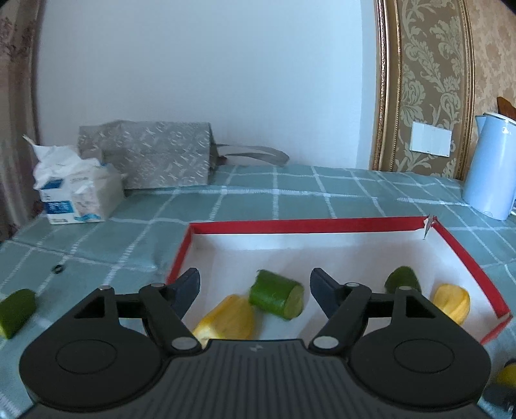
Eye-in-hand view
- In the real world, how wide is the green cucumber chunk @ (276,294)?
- 1.2 in.
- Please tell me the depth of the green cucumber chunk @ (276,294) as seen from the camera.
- 6.9 in.
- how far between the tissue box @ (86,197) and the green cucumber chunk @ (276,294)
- 12.3 in.
